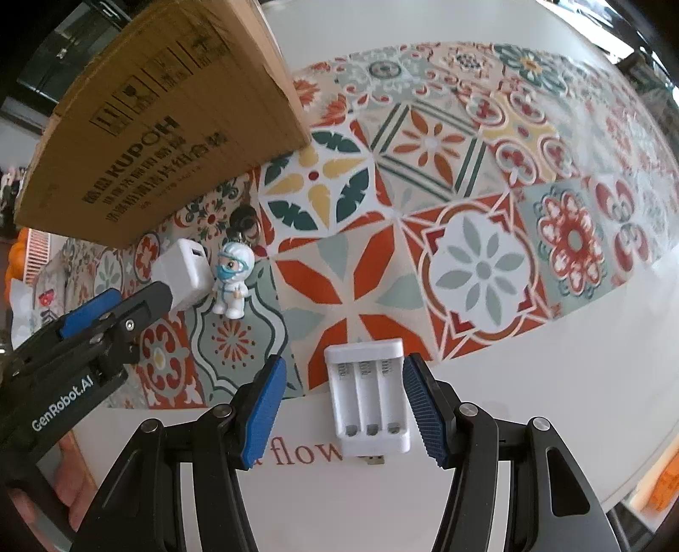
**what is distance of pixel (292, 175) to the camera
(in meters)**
Estimated at 0.181 meters.

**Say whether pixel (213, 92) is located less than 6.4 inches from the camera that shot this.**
Yes.

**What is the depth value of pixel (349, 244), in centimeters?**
It's roughly 17.0 centimeters from the lens.

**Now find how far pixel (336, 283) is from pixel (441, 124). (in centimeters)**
15.0 centimeters or so.

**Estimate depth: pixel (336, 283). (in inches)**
Somewhere near 6.7 inches.

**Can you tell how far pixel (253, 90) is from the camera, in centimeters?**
Pixel (253, 90) sits about 10.5 centimeters away.

